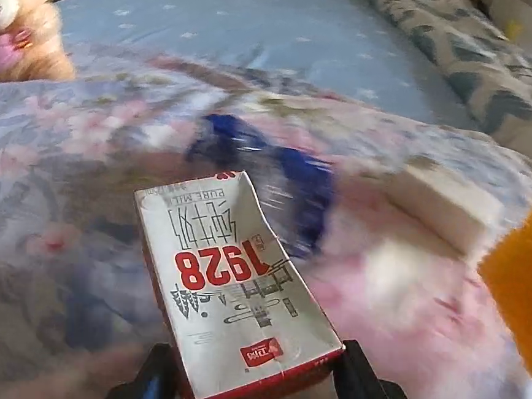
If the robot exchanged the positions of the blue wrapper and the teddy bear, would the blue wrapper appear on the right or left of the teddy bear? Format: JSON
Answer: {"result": "left"}
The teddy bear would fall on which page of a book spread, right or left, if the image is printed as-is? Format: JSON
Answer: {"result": "left"}
